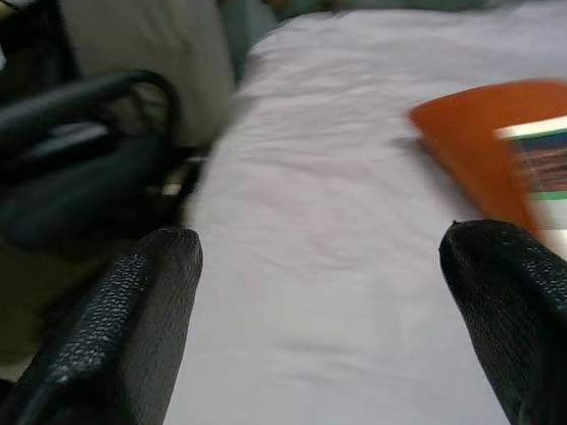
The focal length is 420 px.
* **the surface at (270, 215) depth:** 0.516 m
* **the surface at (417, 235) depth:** 0.446 m
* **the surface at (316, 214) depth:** 0.501 m
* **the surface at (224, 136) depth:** 0.709 m
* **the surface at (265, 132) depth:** 0.672 m
